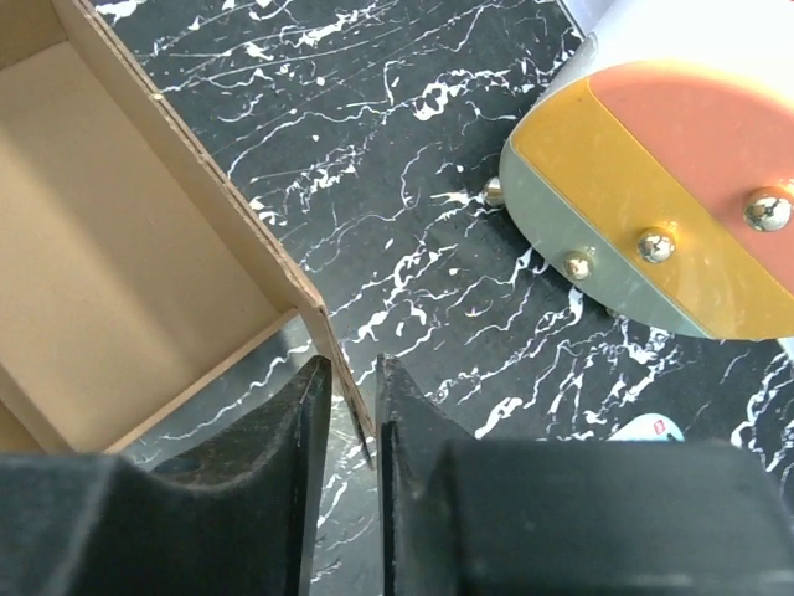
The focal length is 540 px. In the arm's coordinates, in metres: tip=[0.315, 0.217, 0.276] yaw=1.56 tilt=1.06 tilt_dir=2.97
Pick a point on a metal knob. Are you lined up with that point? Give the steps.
Metal knob: pixel (769, 207)
Where the gripper would land, going straight down: (267, 384)
Error right in the image ≈ 0.231 m
Error up in the image ≈ 0.083 m
Image right, in the arm's axes = (cos(yaw), sin(yaw)) = (cos(1.56), sin(1.56)) = (0.011, 1.000)
Image up, in the arm's axes = (-sin(yaw), cos(yaw)) = (-1.000, 0.011)
Move = error right × image right + error up × image up = 0.231 × (0.011, 1.000) + 0.083 × (-1.000, 0.011) = (-0.080, 0.232) m
Target = tip + move = (0.315, 0.217) + (-0.080, 0.232) = (0.235, 0.449) m
Distance to move = √((-0.080)² + 0.232²) = 0.245 m
Lined up (within 0.02 m)? 0.245 ≥ 0.02, so no
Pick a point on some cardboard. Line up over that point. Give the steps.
Cardboard: pixel (76, 276)
Where the gripper would land, going straight down: (267, 384)
Error right in the image ≈ -0.131 m
Error up in the image ≈ 0.074 m
Image right, in the arm's axes = (cos(yaw), sin(yaw)) = (cos(1.56), sin(1.56)) = (0.011, 1.000)
Image up, in the arm's axes = (-sin(yaw), cos(yaw)) = (-1.000, 0.011)
Move = error right × image right + error up × image up = -0.131 × (0.011, 1.000) + 0.074 × (-1.000, 0.011) = (-0.075, -0.130) m
Target = tip + move = (0.315, 0.217) + (-0.075, -0.130) = (0.240, 0.087) m
Distance to move = √((-0.075)² + (-0.130)²) = 0.150 m
Lined up before moving (within 0.02 m)? 0.150 ≥ 0.02, so no
